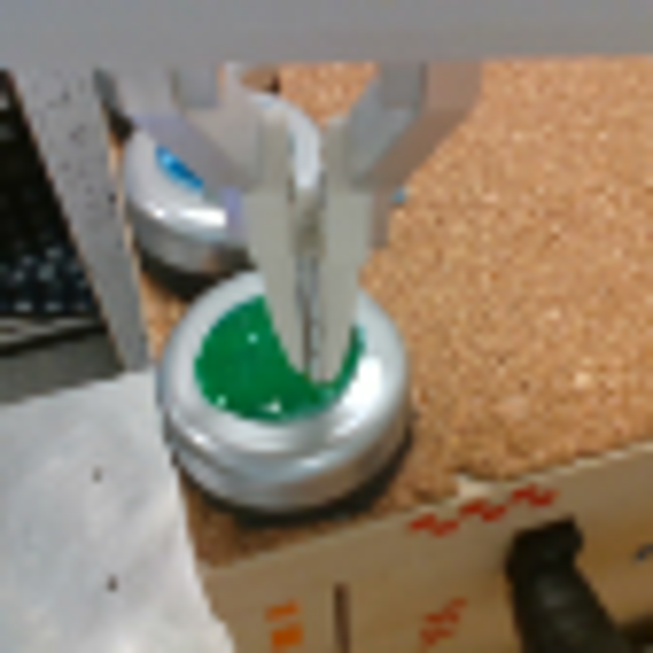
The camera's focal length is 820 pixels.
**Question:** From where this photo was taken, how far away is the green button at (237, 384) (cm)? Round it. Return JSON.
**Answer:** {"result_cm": 21}

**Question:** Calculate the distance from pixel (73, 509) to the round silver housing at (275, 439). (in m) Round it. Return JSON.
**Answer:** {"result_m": 0.57}

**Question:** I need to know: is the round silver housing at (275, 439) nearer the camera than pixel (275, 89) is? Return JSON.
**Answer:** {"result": true}

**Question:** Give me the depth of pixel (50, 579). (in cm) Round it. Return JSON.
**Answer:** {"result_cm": 68}

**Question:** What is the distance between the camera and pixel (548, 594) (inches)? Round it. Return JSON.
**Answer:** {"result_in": 11}

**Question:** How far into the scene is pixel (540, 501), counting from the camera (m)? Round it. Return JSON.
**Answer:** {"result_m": 0.25}

